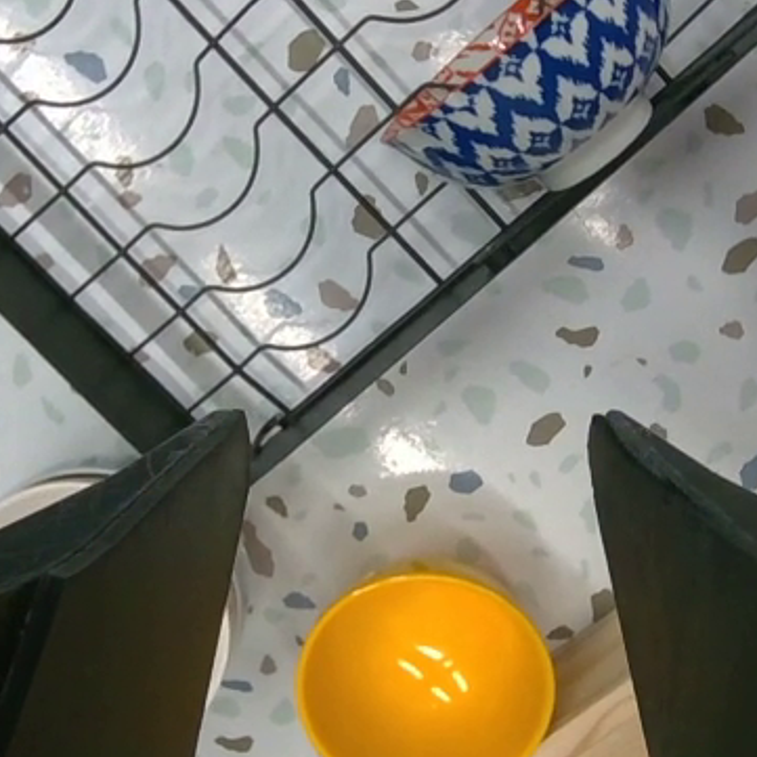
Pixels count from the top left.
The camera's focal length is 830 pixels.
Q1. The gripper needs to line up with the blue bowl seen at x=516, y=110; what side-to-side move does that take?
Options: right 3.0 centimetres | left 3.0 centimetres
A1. right 3.0 centimetres

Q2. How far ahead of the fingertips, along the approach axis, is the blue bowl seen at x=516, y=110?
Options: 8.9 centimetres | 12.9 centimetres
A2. 12.9 centimetres

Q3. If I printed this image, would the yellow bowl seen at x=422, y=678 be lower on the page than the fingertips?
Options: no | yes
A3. yes

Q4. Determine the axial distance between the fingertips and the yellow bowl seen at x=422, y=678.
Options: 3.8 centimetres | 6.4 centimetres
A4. 3.8 centimetres

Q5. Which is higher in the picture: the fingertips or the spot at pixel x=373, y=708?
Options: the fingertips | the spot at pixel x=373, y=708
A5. the fingertips

